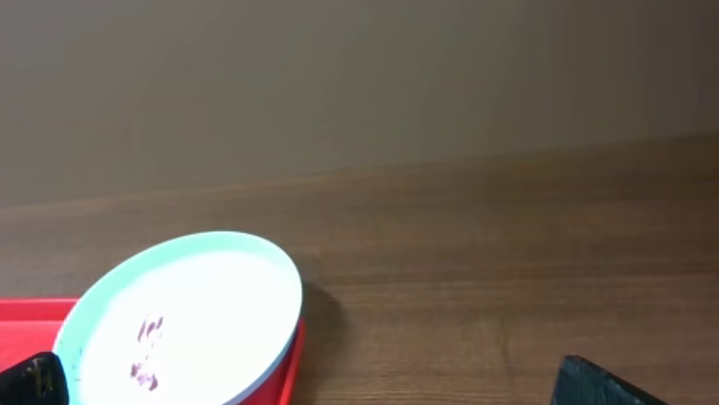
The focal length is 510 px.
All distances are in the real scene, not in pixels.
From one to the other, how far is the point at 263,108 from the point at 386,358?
1.160 feet

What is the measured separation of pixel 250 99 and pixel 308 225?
0.18 metres

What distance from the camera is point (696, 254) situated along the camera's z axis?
42.0cm

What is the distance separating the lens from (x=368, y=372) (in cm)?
34.0

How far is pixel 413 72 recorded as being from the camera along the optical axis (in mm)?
575

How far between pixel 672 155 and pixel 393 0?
344 mm

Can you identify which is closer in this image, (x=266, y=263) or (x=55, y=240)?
(x=266, y=263)

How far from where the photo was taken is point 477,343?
0.35 metres

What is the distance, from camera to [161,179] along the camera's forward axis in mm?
635

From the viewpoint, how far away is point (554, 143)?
24.15 inches

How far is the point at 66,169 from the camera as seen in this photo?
0.63m

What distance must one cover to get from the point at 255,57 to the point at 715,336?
1.570 ft

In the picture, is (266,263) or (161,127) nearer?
(266,263)

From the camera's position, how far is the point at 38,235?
565mm

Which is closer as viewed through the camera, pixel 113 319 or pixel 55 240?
pixel 113 319

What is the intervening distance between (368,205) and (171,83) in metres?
0.27

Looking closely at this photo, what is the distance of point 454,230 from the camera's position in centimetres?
48.5

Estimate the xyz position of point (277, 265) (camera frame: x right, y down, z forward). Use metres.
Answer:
(-0.067, 0.050, 0.406)

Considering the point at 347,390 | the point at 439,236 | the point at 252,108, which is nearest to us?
the point at 347,390

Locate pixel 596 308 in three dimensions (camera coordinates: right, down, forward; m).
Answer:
(0.166, 0.075, 0.375)

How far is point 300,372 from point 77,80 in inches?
18.15

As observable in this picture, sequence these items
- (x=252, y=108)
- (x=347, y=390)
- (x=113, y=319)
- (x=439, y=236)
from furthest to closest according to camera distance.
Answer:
(x=252, y=108) → (x=439, y=236) → (x=113, y=319) → (x=347, y=390)

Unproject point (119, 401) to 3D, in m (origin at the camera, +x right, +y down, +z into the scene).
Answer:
(-0.160, 0.132, 0.324)
